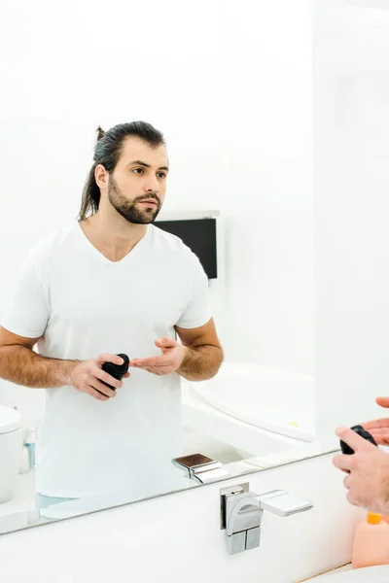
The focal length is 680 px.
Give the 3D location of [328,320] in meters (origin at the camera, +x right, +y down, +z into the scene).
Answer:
(0.31, 0.07, 1.56)

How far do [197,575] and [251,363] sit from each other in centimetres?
42

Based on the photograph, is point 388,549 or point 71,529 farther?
point 388,549

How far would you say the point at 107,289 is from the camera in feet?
3.93

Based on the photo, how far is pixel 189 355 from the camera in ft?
4.31

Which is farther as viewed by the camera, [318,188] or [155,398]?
[318,188]

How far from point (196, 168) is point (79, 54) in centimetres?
30

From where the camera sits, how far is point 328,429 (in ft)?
5.07

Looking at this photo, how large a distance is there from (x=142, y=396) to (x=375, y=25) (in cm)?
98

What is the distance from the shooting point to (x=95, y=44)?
115 cm

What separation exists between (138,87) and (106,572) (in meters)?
0.86

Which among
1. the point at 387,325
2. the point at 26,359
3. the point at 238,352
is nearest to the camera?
the point at 26,359

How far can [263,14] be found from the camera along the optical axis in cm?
135

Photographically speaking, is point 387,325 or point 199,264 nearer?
point 199,264

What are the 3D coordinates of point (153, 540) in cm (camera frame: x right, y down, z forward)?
(-8, 45, 124)

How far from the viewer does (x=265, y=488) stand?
140 centimetres

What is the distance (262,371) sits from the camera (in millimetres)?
1432

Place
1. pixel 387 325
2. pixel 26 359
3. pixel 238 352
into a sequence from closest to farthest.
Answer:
pixel 26 359
pixel 238 352
pixel 387 325

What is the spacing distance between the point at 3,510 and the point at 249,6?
1.03 meters

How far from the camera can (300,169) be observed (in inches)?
57.9

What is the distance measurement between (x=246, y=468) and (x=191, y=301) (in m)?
0.36

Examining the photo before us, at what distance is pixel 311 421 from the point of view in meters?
1.52

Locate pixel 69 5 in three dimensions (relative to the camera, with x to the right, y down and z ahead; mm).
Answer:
(-206, -473, 1125)
